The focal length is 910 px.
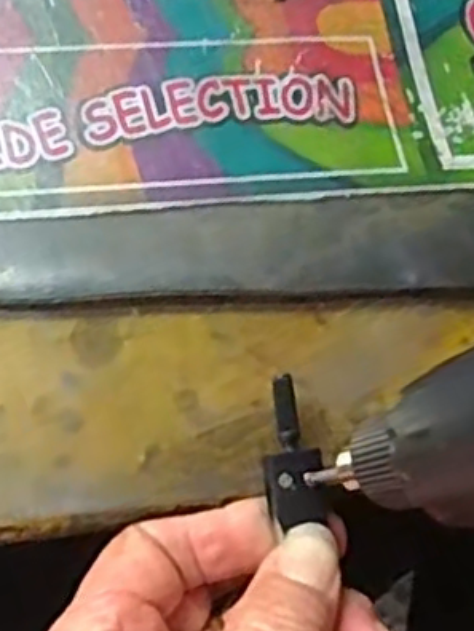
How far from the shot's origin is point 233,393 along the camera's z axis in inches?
9.48

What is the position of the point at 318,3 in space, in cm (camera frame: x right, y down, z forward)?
(2.5, -9.7, 28.3)

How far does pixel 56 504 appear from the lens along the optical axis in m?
0.223

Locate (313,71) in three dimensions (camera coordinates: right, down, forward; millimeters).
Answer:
(23, -73, 274)

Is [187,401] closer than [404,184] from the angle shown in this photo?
Yes

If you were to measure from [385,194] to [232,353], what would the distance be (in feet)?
0.211

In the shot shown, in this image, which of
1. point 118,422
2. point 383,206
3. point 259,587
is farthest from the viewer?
point 383,206

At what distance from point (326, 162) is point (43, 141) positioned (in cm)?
8.1

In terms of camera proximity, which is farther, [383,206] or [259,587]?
[383,206]

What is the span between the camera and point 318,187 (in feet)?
0.848

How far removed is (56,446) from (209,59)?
123mm

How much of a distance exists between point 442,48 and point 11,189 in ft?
0.462

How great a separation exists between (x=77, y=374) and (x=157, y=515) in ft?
0.133

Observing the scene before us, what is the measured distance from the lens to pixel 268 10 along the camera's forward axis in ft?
0.913

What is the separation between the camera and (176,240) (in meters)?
0.244

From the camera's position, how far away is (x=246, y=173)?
0.256 metres

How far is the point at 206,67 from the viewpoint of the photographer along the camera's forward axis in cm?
26.8

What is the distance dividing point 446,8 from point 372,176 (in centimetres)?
6.9

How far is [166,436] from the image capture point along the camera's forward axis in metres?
0.234

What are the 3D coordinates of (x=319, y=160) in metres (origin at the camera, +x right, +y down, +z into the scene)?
(0.024, -0.044, 0.262)

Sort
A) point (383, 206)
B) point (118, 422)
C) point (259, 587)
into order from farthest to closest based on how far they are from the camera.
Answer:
point (383, 206) > point (118, 422) > point (259, 587)

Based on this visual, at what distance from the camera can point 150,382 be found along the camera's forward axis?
0.237 meters

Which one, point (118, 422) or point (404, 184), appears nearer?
point (118, 422)
